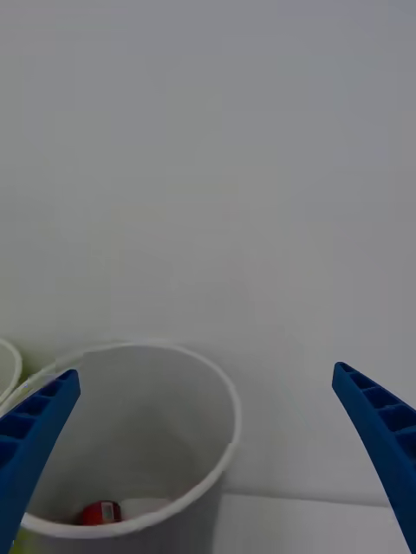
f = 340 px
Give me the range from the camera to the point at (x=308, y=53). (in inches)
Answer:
11.0 in
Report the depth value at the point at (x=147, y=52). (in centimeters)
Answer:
29.2 cm
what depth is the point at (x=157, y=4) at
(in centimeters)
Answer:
28.1 cm
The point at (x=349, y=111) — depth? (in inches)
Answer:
11.4 in
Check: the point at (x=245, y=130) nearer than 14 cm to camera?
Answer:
No
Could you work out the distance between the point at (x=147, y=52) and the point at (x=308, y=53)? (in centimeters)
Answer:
13.7 cm
